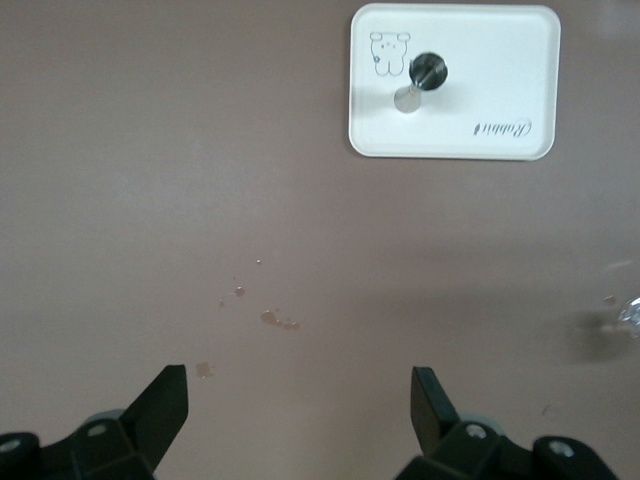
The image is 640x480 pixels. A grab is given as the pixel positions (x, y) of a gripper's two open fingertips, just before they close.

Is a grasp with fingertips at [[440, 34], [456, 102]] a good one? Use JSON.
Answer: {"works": false, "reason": "slips"}

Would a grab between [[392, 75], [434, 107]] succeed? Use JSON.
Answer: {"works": false, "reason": "slips"}

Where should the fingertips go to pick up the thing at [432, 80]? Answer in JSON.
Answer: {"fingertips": [[403, 60], [445, 92]]}

